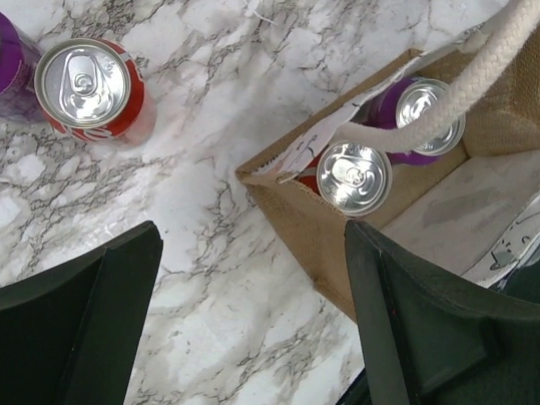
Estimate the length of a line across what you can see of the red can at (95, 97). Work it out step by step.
Actual span: about 6.1 cm
Endpoints: (89, 140), (103, 40)
Apparent span = sqrt((103 - 89)^2 + (140 - 40)^2) = 101 px
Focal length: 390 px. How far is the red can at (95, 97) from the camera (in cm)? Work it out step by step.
Depth = focal length * actual span / apparent span = 390 * 6.1 / 101 = 23.6 cm
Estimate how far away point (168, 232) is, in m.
0.353
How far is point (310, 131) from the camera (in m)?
0.261
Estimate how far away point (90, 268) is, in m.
0.096
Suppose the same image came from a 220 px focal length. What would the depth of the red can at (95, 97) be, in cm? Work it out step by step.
Depth = focal length * actual span / apparent span = 220 * 6.1 / 101 = 13.3 cm
